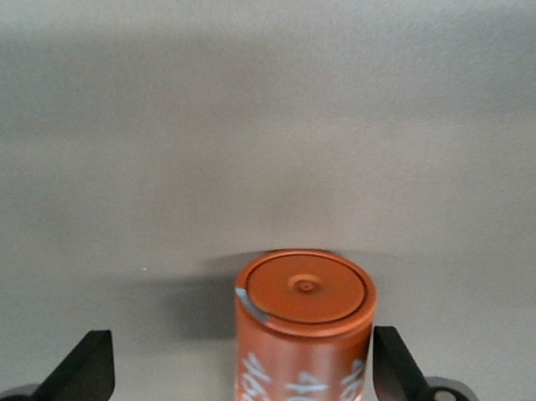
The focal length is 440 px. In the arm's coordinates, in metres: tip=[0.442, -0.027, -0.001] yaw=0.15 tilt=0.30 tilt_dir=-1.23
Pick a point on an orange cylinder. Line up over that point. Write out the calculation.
Orange cylinder: at (303, 354)
Where the gripper would land: (245, 338)
Gap right in the picture ≈ 0.018 m
Gap up in the picture ≈ 0.021 m (measured in the arm's xy plane; from this camera angle, the point appears below the landing spot)
Picture right, in the arm's axes = (cos(yaw), sin(yaw)) = (cos(0.15), sin(0.15)) = (0.989, 0.149)
Picture up, in the arm's axes = (-sin(yaw), cos(yaw)) = (-0.149, 0.989)
Move = gap right × picture right + gap up × picture up = 0.018 × (0.989, 0.149) + 0.021 × (-0.149, 0.989) = (0.015, 0.023) m
Goal = tip + move = (0.442, -0.027) + (0.015, 0.023) = (0.457, -0.004) m
Distance to move = √(0.015² + 0.023²) = 0.027 m
Lined up before moving (within 0.02 m)? 0.027 ≥ 0.02, so no
